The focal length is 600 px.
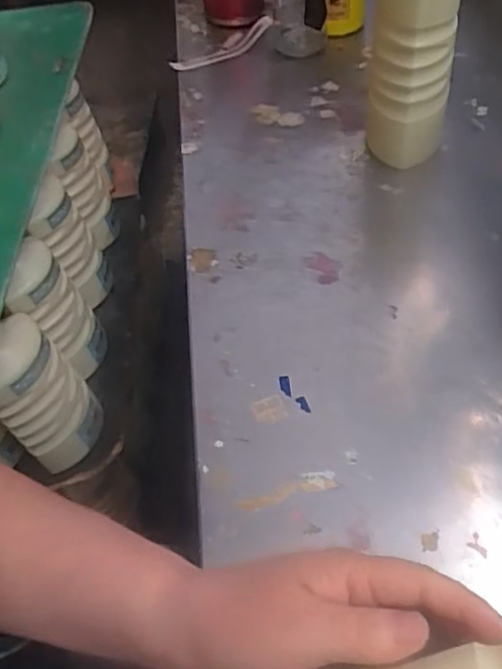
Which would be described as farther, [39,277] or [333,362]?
[39,277]

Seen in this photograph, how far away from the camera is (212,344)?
48.4 centimetres

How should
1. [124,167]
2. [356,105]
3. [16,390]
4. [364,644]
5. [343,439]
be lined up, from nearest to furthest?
1. [364,644]
2. [343,439]
3. [16,390]
4. [356,105]
5. [124,167]

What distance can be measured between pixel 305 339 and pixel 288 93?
13.38 inches

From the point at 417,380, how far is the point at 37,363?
37.1cm

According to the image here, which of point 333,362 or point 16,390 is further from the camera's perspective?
point 16,390

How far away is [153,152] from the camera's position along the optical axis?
1.524 meters

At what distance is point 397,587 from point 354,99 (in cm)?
55.0

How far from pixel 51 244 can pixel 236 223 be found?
10.22 inches

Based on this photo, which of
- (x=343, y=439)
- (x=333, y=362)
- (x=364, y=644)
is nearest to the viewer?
(x=364, y=644)

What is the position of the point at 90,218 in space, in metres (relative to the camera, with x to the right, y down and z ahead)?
(-0.210, -0.152, 0.820)

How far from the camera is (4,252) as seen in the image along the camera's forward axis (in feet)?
1.773

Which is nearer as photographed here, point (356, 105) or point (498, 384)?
point (498, 384)

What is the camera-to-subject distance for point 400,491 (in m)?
0.396

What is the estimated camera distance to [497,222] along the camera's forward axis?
54.1cm

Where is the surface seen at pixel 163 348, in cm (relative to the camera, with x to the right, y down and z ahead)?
(-15.9, 2.7, 113.7)

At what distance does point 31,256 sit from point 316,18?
1.375 feet

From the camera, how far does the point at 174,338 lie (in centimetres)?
114.5

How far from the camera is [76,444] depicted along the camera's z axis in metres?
0.698

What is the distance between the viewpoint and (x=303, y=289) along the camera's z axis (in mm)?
516

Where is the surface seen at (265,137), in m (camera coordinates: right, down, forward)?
(0.016, -0.209, 0.643)

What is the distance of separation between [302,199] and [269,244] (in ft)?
0.229

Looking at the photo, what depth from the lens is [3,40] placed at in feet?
2.442
